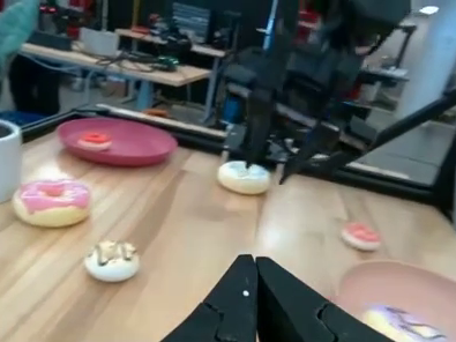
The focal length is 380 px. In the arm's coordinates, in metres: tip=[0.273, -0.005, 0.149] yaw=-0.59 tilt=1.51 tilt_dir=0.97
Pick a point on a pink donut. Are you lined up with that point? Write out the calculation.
Pink donut: pixel (51, 201)
Going straight down, the gripper lands: below the picture
Error right in the picture ≈ -0.170 m
Error up in the picture ≈ 0.272 m
Picture right, in the arm's axes = (cos(yaw), sin(yaw)) = (cos(-0.59), sin(-0.59)) = (0.831, -0.556)
Picture up, in the arm's axes = (-sin(yaw), cos(yaw)) = (0.556, 0.831)
Move = error right × picture right + error up × picture up = -0.170 × (0.831, -0.556) + 0.272 × (0.556, 0.831) = (0.010, 0.321) m
New position = tip + move = (0.273, -0.005) + (0.010, 0.321) = (0.283, 0.316) m
Distance to move = √(0.010² + 0.321²) = 0.321 m
Lined up (within 0.02 m)? 0.321 ≥ 0.02, so no
